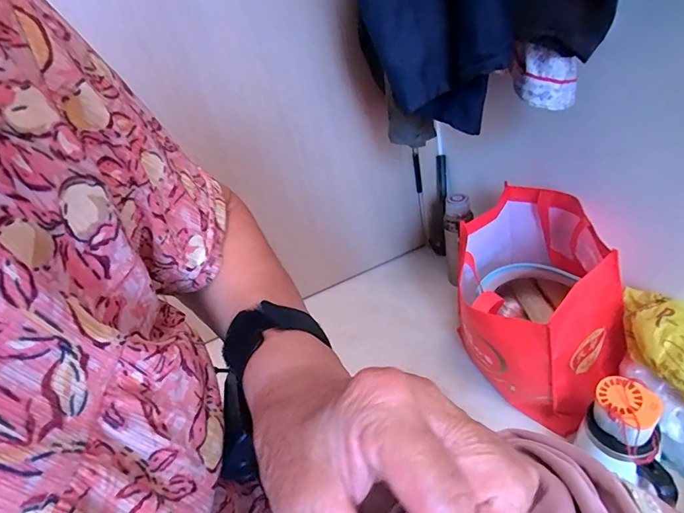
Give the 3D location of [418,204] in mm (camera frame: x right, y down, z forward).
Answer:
(209, -142, 1115)

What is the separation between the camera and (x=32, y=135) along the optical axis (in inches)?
6.48

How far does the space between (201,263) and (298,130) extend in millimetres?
682

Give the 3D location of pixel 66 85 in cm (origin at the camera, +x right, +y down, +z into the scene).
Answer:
(-11.3, -7.1, 18.3)

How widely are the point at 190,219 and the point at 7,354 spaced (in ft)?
0.439

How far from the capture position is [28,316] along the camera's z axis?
13.9cm

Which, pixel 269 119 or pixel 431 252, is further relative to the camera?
pixel 431 252

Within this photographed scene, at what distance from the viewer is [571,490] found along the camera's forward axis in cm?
18.6

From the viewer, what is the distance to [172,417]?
175 millimetres

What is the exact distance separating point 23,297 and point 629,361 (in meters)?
0.680

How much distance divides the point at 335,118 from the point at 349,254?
33.8cm

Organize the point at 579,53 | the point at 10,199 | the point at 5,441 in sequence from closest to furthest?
the point at 5,441 → the point at 10,199 → the point at 579,53

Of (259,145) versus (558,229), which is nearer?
(558,229)

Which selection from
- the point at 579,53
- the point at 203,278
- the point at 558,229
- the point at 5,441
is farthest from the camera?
the point at 558,229

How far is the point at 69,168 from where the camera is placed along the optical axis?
17.4 centimetres

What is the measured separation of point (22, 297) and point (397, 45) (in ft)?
1.766

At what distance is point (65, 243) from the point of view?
0.555 ft

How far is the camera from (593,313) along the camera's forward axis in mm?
560

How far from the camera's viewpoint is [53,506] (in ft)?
0.408

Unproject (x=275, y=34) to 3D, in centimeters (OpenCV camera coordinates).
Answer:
(-12.5, -42.8, 81.5)

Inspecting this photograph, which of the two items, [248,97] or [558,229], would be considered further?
[248,97]

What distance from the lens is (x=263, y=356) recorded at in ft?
0.719

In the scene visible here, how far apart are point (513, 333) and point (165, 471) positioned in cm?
47.3
